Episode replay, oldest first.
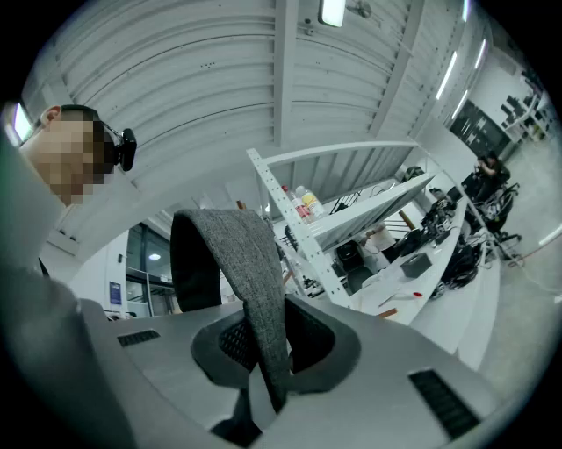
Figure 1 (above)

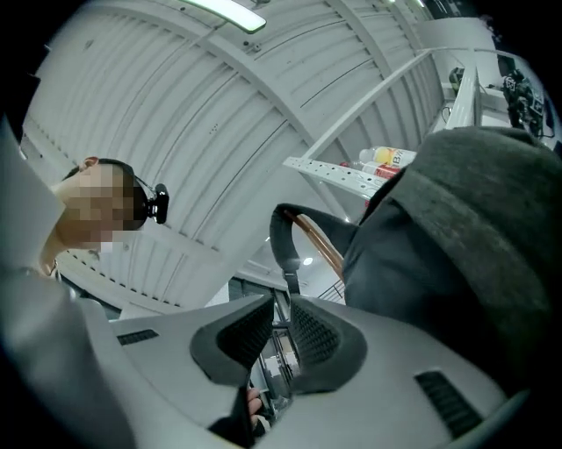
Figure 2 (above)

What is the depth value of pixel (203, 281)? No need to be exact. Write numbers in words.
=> One hundred eighty-eight centimetres.
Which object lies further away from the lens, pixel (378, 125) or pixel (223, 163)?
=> Pixel (223, 163).
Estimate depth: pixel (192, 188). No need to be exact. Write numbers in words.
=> One hundred twenty-seven centimetres.
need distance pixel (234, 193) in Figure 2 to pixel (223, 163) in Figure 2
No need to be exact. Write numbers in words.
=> Thirty-five centimetres.
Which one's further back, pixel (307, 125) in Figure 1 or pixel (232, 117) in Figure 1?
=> Pixel (307, 125) in Figure 1.
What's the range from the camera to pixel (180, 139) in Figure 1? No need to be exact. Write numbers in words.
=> One hundred two centimetres.
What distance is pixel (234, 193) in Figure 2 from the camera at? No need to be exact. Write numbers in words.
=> One hundred forty-six centimetres.
